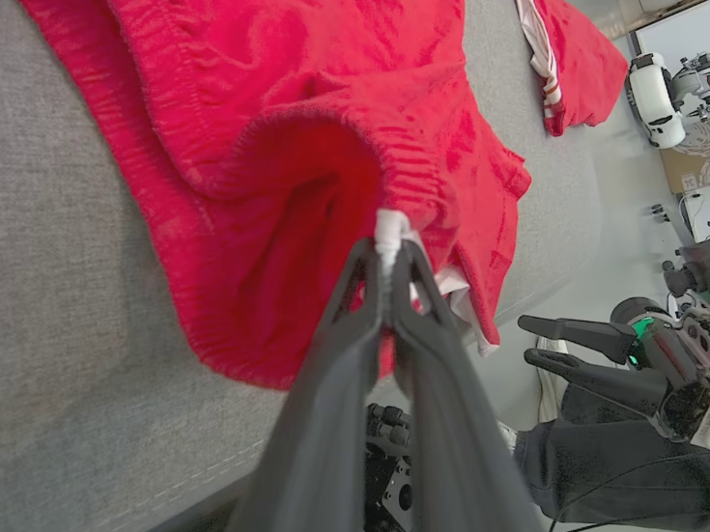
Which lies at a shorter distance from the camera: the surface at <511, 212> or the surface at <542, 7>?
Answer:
the surface at <511, 212>
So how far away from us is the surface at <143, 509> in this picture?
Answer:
about 152 mm
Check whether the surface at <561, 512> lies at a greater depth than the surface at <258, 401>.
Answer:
yes
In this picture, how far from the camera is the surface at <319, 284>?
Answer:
about 158 mm
